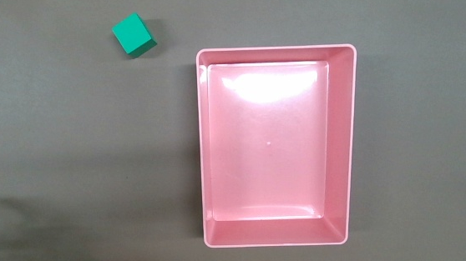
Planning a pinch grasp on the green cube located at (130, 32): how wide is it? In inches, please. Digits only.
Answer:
2.0
